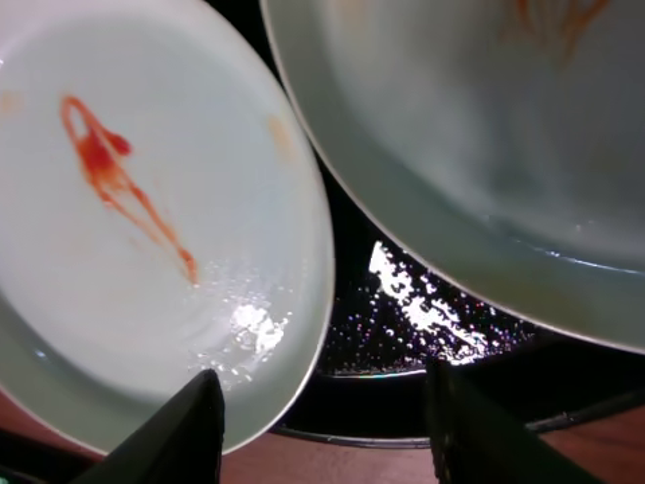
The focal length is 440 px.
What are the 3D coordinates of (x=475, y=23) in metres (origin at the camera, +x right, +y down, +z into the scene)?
(0.037, -0.054, 0.107)

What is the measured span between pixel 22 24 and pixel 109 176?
0.189 ft

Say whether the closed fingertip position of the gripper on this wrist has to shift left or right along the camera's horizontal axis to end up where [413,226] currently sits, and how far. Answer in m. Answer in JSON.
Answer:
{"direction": "right", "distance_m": 0.027}

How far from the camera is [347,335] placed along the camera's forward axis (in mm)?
164

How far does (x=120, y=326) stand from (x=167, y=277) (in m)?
0.038

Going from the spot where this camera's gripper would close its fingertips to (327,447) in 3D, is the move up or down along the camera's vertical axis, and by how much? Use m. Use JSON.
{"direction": "down", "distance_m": 0.057}

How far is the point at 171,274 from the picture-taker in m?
0.167

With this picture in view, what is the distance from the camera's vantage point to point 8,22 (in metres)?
0.146

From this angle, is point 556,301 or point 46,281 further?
point 46,281

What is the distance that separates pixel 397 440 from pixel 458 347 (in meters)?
0.039

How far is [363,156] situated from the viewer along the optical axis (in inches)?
4.79

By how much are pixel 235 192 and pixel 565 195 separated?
9.7cm

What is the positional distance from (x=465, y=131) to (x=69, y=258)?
0.534 ft

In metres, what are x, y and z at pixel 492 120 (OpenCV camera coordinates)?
(0.044, -0.031, 0.113)

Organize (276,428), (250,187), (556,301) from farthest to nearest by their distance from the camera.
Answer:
1. (276,428)
2. (250,187)
3. (556,301)

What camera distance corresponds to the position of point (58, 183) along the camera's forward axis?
0.556ft

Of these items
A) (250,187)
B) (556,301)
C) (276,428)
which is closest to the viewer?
(556,301)

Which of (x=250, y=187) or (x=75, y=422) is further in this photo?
(x=75, y=422)

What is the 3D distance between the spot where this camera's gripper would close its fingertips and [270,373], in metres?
0.070

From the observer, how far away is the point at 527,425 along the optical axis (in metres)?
0.136

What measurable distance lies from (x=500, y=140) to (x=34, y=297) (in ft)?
0.653

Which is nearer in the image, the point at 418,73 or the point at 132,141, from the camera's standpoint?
the point at 418,73

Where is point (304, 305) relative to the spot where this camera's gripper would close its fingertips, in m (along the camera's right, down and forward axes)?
(-0.004, -0.013, 0.053)

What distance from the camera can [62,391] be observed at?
191 millimetres

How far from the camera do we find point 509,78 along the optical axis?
10.8 cm

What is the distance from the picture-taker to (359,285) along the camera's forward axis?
0.508 feet

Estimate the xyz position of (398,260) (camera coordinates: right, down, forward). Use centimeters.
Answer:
(2.5, 0.6, 14.6)
